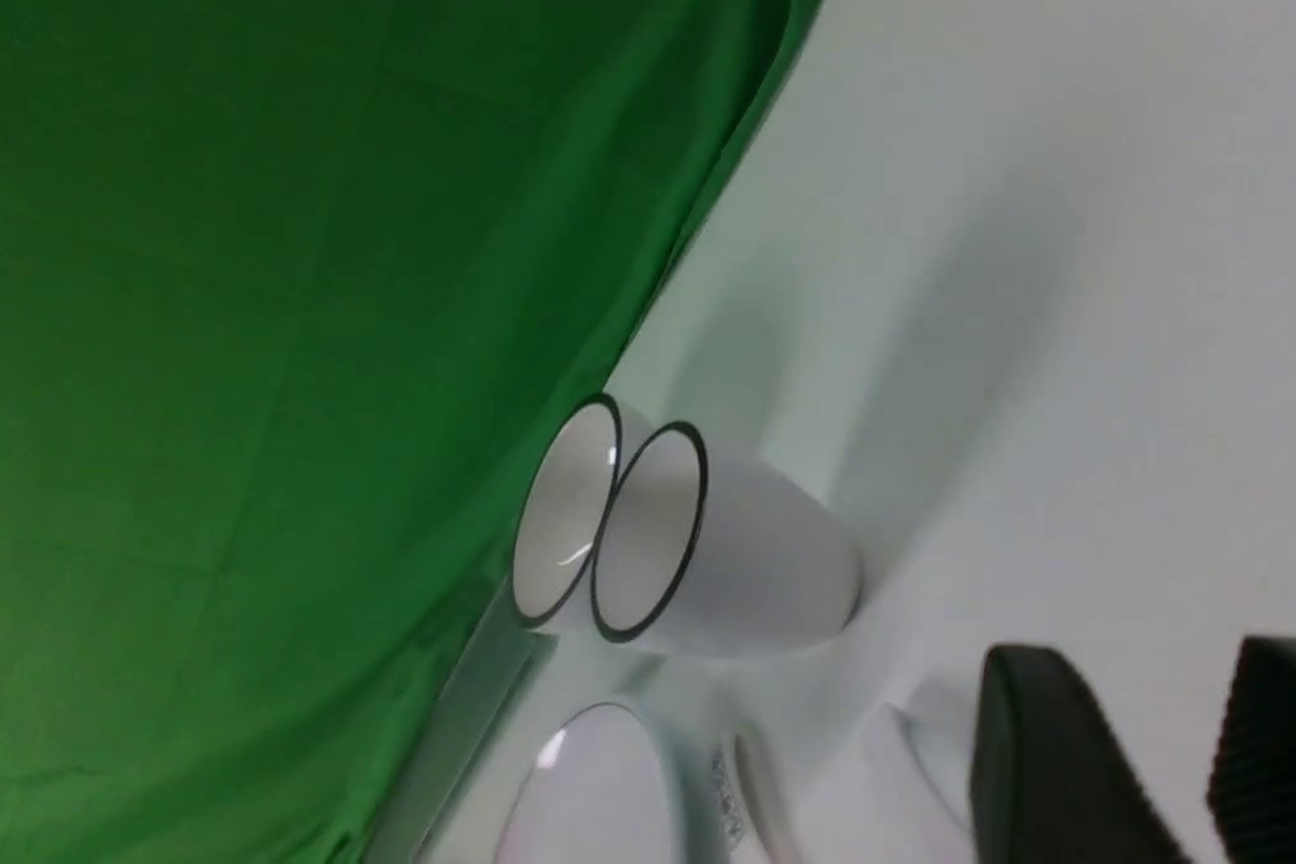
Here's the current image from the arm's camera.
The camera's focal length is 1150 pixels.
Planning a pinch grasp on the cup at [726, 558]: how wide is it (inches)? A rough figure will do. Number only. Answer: 4
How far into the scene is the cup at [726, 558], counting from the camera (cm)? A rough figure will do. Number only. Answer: 36
